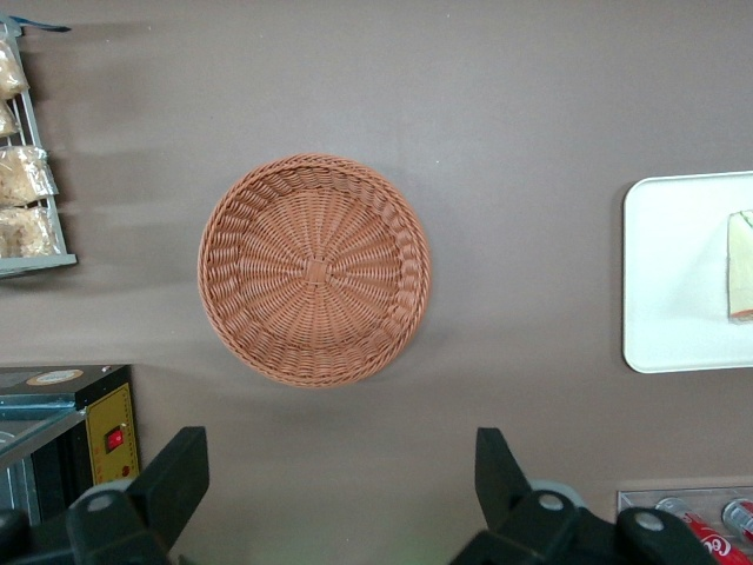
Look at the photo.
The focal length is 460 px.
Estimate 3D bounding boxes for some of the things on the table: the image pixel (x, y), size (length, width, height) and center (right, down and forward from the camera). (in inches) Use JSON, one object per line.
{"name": "round wicker basket", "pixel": [314, 270], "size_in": [11.2, 11.1, 2.1], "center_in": [-3.1, -0.5, 23.6]}

